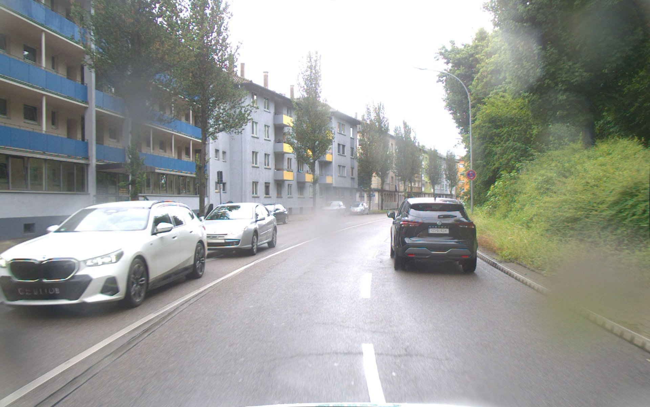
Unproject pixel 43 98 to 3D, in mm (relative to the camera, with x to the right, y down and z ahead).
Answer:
(-12590, -4273, 24030)

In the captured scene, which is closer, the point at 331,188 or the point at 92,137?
the point at 92,137

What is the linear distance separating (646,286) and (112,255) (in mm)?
8420

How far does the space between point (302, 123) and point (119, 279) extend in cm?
4443

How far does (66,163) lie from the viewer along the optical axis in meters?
25.2

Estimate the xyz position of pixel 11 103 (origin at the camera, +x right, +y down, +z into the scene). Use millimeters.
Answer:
(-13760, -3969, 23589)

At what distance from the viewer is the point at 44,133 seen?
25.8m

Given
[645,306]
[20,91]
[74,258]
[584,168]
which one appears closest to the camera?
[74,258]

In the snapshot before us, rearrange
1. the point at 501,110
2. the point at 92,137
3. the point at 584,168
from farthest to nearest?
the point at 501,110 > the point at 92,137 > the point at 584,168

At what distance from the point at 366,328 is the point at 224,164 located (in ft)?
142

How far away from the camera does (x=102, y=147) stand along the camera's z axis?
92.9ft

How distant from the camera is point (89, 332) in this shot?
23.5 feet

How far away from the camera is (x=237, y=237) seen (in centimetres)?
1485

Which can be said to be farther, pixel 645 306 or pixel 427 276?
pixel 427 276

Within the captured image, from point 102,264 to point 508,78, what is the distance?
72.3ft

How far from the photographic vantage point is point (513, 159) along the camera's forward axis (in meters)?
35.6

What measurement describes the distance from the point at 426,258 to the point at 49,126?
2182 centimetres

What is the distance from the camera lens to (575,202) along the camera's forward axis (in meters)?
13.2

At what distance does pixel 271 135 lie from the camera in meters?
55.3

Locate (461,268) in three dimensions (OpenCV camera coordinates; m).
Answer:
(2.70, 1.35, 11.27)

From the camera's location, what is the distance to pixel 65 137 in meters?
27.3

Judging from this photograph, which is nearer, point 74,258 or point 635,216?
point 74,258

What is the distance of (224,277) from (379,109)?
7010 centimetres
